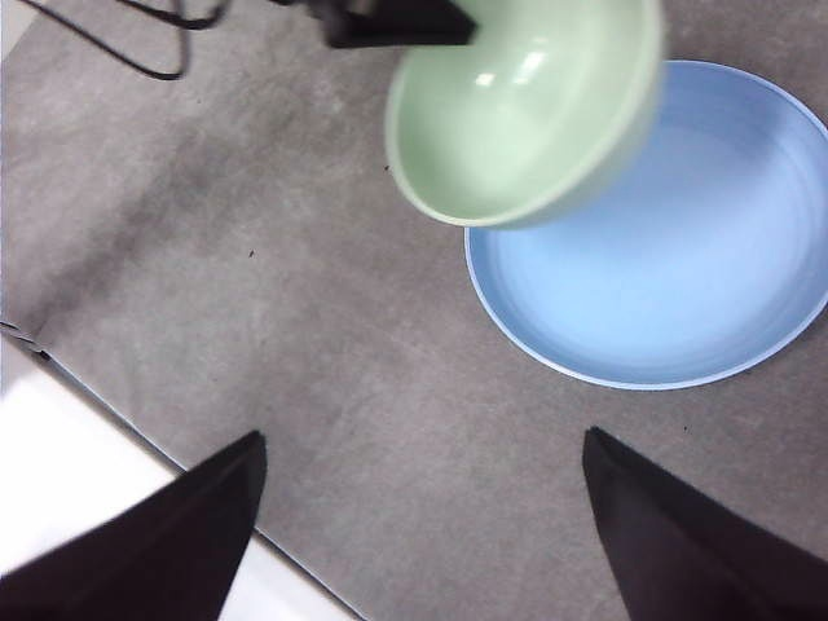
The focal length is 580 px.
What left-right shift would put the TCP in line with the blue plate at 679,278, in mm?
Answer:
right by 142 millimetres
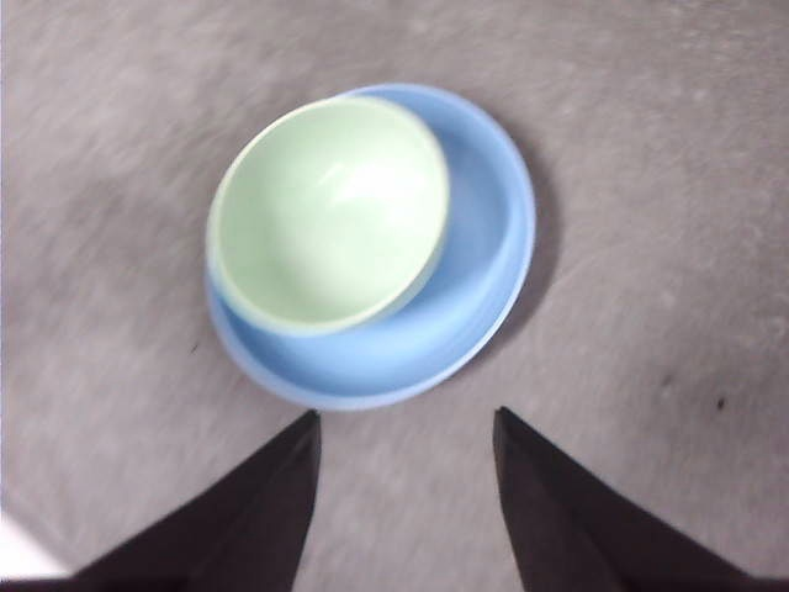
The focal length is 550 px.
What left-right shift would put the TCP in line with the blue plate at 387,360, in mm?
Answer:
left by 10 millimetres
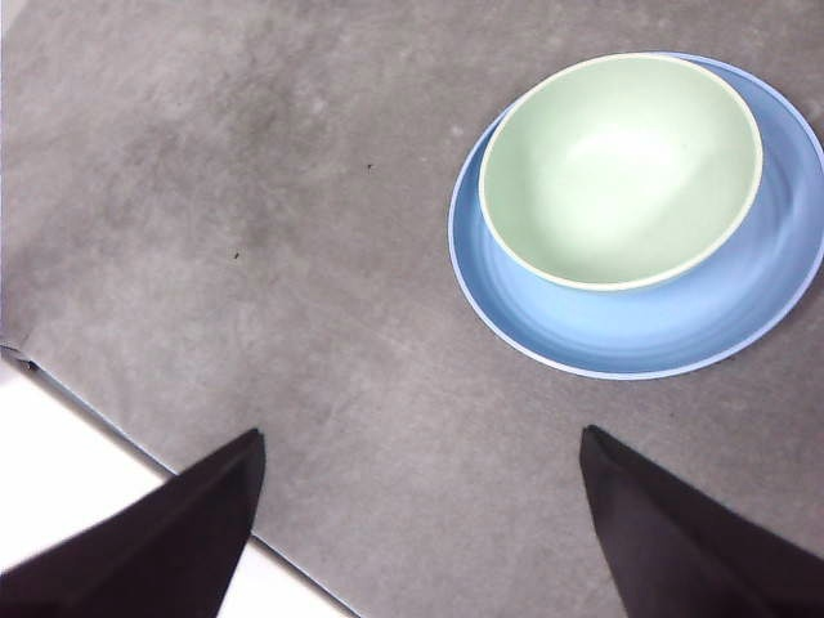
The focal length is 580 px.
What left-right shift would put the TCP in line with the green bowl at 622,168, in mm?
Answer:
right by 124 millimetres
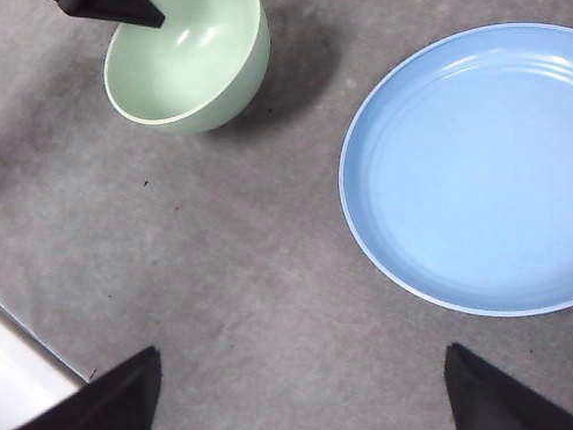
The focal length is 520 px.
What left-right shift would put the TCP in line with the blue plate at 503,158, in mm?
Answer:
right by 133 millimetres
